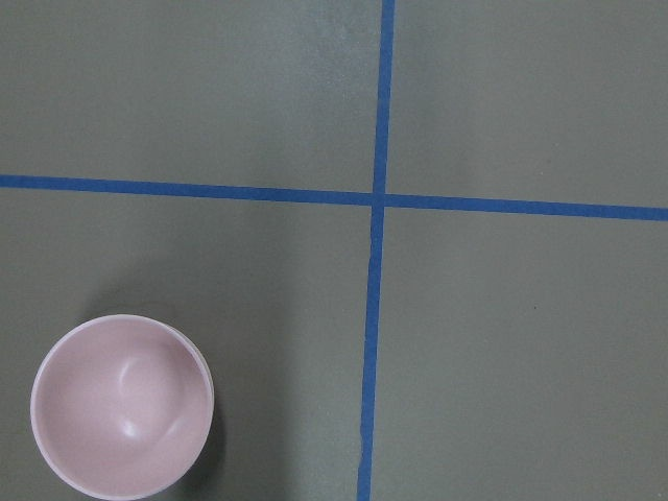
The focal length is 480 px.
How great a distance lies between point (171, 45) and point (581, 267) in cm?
37.0

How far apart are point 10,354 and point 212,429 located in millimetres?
169

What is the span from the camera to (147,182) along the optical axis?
381 mm

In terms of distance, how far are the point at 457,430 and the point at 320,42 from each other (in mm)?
324

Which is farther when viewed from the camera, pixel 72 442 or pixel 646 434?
pixel 646 434

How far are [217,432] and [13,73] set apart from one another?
330 mm

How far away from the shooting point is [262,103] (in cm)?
38.3

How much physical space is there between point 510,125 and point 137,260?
0.31 meters

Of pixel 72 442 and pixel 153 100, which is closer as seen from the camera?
pixel 72 442

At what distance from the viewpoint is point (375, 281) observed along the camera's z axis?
37.7 cm

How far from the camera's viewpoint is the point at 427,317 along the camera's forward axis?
1.233 feet

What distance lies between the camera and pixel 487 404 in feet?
1.22

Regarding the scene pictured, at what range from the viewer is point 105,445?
351mm

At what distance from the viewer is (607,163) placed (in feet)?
1.25

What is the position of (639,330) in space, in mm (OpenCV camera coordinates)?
(238, 64, 375)

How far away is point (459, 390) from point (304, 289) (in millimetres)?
144

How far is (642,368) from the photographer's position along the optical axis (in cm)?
37.3

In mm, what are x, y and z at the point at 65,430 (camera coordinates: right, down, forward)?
(-187, 126, 333)

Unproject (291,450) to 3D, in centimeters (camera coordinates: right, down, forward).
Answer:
(-3.3, 15.6, 37.2)

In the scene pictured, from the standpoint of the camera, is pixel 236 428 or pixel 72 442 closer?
pixel 72 442

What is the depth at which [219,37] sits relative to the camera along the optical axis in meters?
0.39
